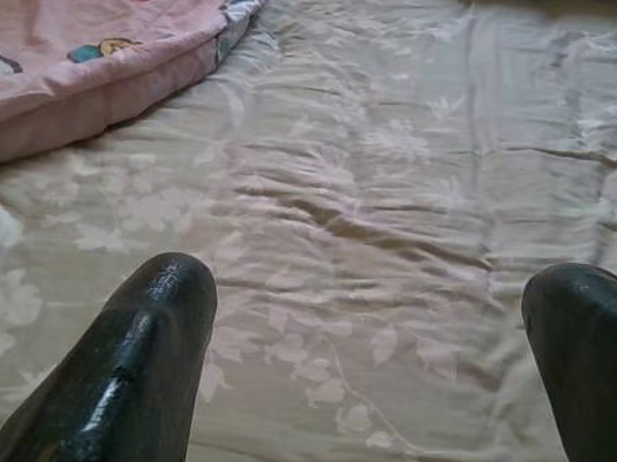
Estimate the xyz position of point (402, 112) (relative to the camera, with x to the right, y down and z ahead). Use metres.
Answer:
(0.118, -0.150, 0.692)

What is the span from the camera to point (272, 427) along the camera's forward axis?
367 millimetres

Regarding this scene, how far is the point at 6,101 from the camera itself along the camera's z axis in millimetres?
546

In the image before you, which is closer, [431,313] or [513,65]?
[431,313]

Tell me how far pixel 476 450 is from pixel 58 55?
0.685 m

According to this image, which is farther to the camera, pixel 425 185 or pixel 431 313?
pixel 425 185

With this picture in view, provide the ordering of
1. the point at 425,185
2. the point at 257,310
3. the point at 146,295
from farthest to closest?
the point at 425,185
the point at 257,310
the point at 146,295

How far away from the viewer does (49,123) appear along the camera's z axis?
22.75 inches

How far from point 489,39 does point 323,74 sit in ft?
0.956

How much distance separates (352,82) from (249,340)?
445 mm

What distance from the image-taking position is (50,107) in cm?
57.5

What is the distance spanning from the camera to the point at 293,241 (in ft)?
1.667

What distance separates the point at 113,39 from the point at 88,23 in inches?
2.63

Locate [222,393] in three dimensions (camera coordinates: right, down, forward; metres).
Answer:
(-0.062, 0.118, 0.385)

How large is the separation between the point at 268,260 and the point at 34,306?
0.194 meters

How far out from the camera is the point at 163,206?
1.761ft

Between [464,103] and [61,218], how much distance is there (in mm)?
503

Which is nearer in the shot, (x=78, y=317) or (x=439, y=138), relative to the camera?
(x=78, y=317)

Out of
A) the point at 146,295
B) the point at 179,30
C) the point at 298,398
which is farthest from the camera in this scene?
the point at 179,30

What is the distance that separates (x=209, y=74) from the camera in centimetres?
73.2

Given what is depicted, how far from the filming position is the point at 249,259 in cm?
48.9

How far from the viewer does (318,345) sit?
0.421 metres

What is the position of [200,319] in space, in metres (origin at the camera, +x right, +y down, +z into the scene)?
(-0.019, 0.016, 0.095)
